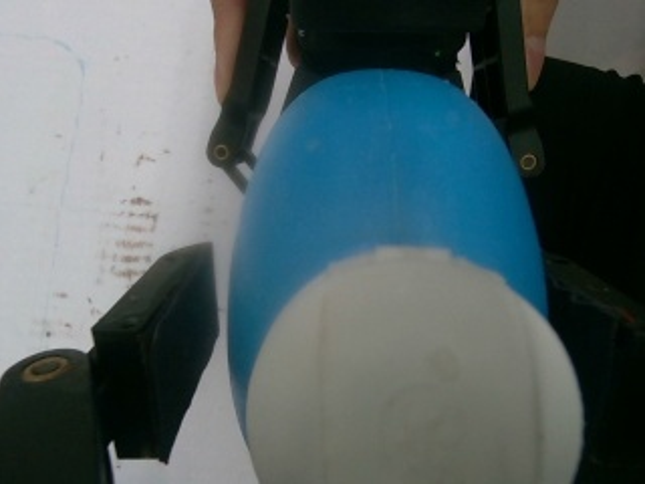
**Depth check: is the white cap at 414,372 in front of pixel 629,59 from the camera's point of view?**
Yes.

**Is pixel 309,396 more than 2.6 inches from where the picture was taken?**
No.

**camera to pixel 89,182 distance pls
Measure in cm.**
Its depth is about 33.9 centimeters.

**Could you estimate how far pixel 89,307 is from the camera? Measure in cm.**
33.5 centimeters from the camera.

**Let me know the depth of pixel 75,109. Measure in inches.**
Approximately 13.4 inches.

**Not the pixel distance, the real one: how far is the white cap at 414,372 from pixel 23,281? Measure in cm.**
Around 37.6 centimeters.

